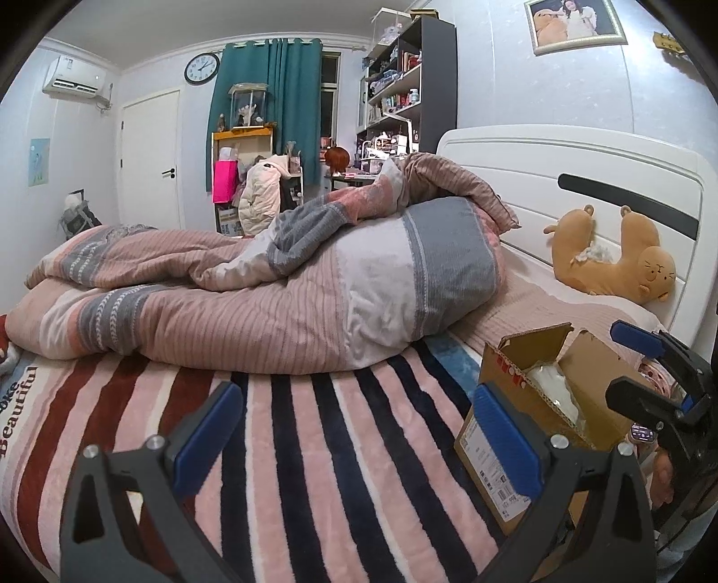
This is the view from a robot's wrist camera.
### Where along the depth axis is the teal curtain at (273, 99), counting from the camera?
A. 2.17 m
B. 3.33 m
A.

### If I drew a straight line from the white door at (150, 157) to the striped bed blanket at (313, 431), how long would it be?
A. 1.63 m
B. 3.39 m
B.

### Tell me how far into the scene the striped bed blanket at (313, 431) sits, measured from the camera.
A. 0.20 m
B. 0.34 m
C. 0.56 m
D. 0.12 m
B.

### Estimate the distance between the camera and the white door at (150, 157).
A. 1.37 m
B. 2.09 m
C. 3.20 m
B.

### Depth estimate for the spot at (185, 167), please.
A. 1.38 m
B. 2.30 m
B.

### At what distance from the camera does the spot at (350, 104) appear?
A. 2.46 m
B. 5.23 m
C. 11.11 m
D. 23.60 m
A.

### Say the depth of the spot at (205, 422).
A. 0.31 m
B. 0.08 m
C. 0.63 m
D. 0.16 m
B.

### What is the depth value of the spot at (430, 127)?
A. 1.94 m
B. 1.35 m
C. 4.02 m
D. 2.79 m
B.

